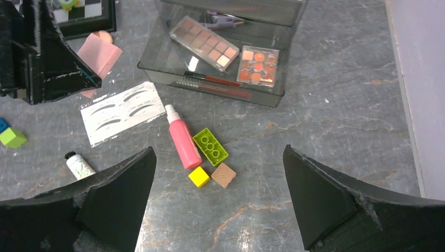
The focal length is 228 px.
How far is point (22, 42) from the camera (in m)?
0.19
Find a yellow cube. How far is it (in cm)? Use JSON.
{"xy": [199, 176], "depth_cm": 37.3}
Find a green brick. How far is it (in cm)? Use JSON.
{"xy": [210, 146], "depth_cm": 40.6}
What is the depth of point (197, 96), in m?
0.45
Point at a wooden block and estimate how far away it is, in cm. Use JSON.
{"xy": [224, 174], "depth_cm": 36.9}
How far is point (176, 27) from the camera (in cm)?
42.2
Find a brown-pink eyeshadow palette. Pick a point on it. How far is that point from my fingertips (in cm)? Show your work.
Where the fingertips would meet: pixel (219, 152), depth ≈ 15.0 cm
Brown-pink eyeshadow palette: pixel (206, 42), depth ≈ 42.2 cm
Forward = object depth - fingertip depth = 42.2 - 15.0 = 27.2 cm
Right of the fingertips ≈ -2.6 cm
Down from the fingertips ≈ -17.3 cm
Total distance = √(forward² + right² + down²) = √(27.2² + (-2.6)² + (-17.3)²) = 32.3 cm
